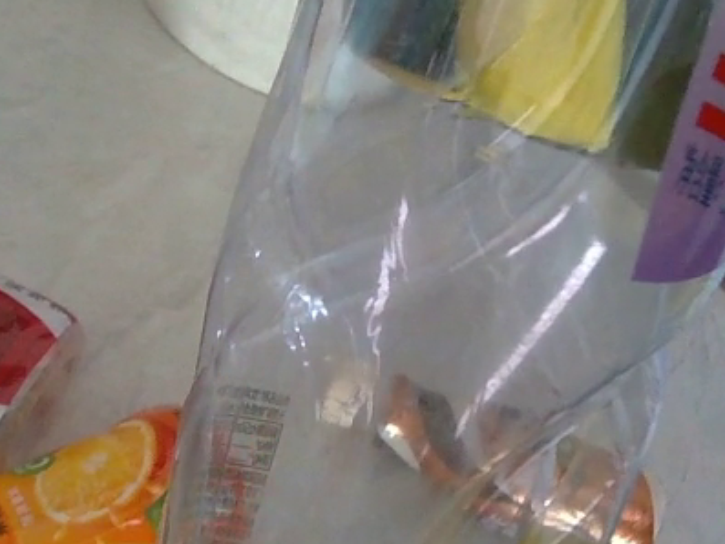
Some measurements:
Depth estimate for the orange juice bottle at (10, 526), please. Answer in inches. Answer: That's 8.4 inches.
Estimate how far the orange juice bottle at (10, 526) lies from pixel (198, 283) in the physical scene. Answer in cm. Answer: Around 17.3 centimeters, point to point.
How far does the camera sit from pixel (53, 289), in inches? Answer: That's 13.1 inches.
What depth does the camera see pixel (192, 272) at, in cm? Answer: It's about 37.1 centimeters away.
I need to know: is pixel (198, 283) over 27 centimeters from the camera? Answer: yes
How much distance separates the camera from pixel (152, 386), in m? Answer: Close to 0.325 meters.
